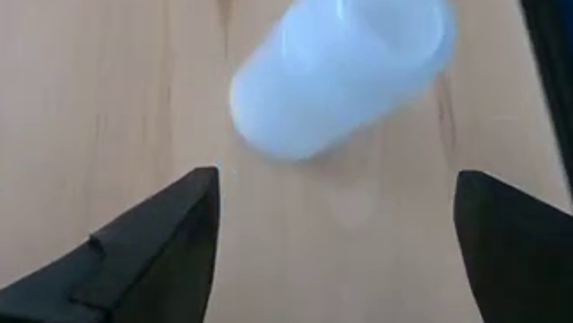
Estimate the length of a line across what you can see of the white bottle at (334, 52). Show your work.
Actual size ≈ 3.2 cm
Opposite edges: (288, 10), (396, 109)
Size in pixels = √((396 − 288)² + (109 − 10)²) = 147 px
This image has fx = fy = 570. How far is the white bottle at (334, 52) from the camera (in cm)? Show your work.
Distance = focal length × actual size / size in pixels = 570 × 3.2 / 147 = 12.4 cm
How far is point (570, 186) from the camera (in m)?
0.21
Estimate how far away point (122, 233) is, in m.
0.08
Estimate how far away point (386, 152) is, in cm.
18.0
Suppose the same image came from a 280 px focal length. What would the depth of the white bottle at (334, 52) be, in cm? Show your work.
Distance = focal length × actual size / size in pixels = 280 × 3.2 / 147 = 6.1 cm
